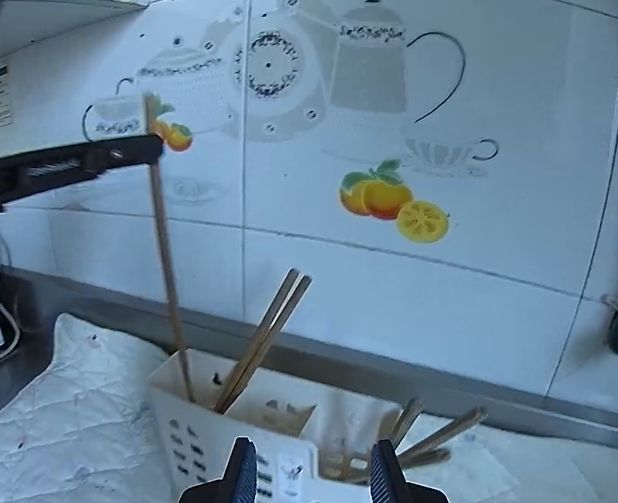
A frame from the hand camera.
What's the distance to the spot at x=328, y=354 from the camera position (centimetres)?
about 43.3 centimetres
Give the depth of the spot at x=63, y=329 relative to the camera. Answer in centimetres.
about 55.5 centimetres
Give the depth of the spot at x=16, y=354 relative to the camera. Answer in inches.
about 23.5 inches
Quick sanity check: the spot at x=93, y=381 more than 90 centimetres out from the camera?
no
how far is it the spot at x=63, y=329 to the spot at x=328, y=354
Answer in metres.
about 0.392 metres
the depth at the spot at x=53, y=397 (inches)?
about 19.2 inches
